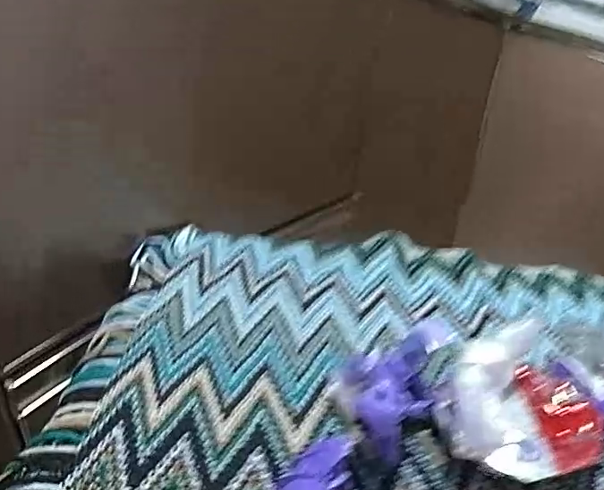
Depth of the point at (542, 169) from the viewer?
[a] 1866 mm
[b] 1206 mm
b
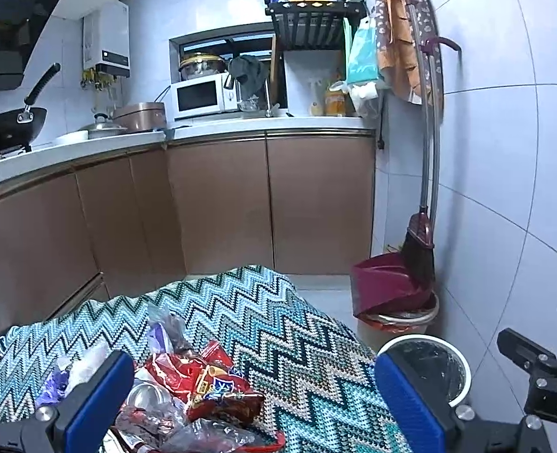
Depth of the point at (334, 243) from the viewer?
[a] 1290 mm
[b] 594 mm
a
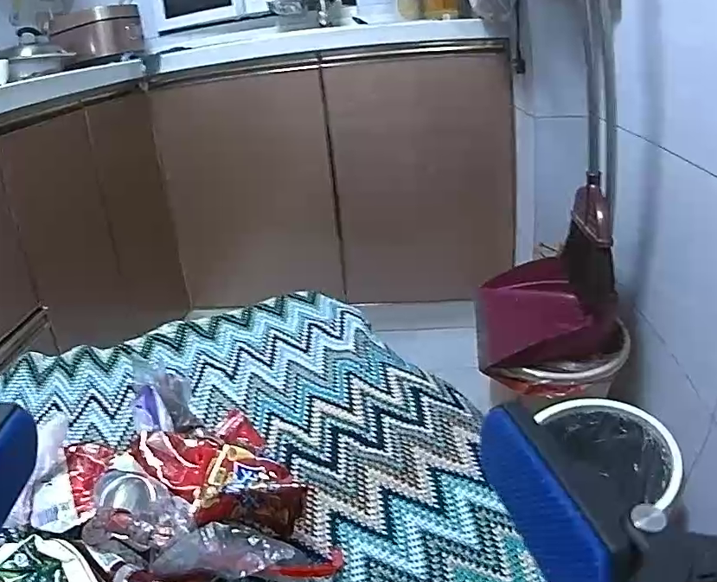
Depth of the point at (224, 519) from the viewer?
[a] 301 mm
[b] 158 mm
a
